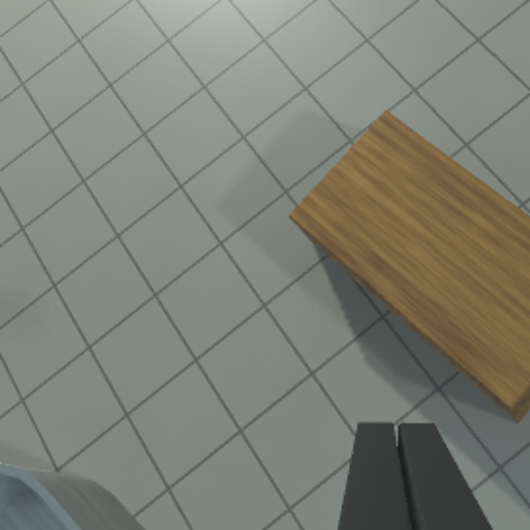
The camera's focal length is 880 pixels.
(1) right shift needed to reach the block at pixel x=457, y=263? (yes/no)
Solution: yes
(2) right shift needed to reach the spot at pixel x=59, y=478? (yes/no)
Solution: no
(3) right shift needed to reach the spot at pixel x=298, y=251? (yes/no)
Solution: no
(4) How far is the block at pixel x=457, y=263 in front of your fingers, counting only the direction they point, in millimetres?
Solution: 97 millimetres
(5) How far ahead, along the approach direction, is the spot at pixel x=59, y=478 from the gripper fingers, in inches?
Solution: 3.9 inches
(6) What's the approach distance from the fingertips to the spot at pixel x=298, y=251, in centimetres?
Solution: 14.3 centimetres
